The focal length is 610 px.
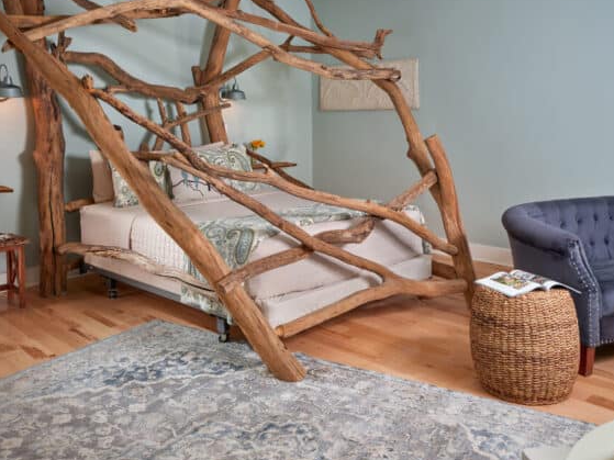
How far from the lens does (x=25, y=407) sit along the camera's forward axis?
2.88 m

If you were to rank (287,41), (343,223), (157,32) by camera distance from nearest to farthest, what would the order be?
(343,223)
(287,41)
(157,32)

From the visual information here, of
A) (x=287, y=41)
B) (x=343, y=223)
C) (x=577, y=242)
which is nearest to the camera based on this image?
(x=577, y=242)

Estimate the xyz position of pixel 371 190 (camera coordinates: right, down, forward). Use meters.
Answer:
(0.68, -0.42, 6.46)

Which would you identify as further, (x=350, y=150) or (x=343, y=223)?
(x=350, y=150)

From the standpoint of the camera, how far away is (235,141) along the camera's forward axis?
6.28 meters

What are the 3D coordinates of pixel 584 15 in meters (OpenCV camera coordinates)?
(2.17, -1.67, 4.74)

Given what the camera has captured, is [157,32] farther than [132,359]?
Yes

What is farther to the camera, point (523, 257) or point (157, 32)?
point (157, 32)

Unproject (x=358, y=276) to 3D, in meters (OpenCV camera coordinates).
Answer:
(0.33, 0.30, 3.95)

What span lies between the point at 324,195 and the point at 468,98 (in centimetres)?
261

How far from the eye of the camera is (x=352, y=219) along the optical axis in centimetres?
403

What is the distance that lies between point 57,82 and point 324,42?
1640 millimetres

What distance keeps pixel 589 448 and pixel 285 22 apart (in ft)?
12.3

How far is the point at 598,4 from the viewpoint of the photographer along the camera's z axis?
4.66 metres

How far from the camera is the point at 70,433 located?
264 centimetres

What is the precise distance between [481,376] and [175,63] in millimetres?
4181

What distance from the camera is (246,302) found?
10.3ft

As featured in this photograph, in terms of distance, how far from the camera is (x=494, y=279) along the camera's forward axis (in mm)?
3036

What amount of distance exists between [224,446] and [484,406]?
3.87 ft

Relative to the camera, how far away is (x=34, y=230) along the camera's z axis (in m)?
5.02

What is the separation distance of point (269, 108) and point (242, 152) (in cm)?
140

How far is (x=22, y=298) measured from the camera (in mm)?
4418
